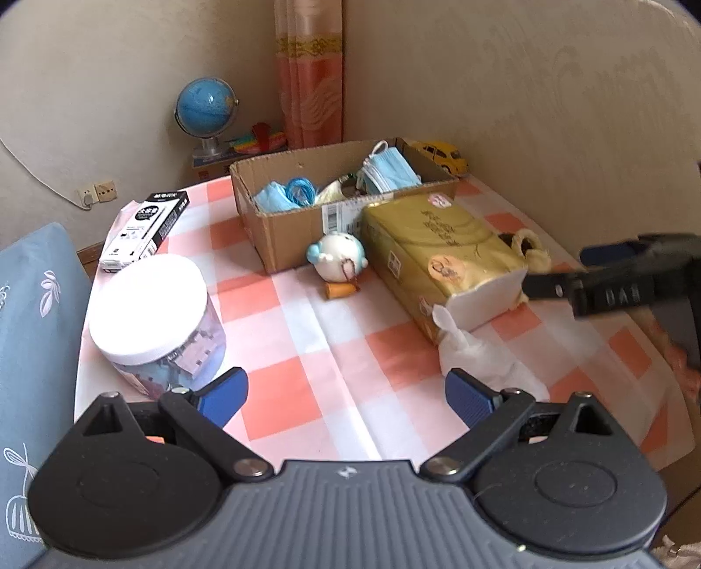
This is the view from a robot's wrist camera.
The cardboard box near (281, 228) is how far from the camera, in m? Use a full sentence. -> From the viewpoint of this photo, the cardboard box near (281, 228) is 0.280 metres away.
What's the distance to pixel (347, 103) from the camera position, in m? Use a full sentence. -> In camera coordinates, pixel (347, 103) has a depth of 0.831 metres.
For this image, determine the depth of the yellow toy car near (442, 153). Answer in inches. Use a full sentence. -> From the viewpoint of this photo, the yellow toy car near (442, 153) is 18.8 inches away.
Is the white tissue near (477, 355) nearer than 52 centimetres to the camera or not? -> yes
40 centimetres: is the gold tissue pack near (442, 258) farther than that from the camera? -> no
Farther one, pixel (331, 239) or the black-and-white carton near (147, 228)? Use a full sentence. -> Checking pixel (331, 239) against the black-and-white carton near (147, 228), the farther from the camera turns out to be the black-and-white carton near (147, 228).
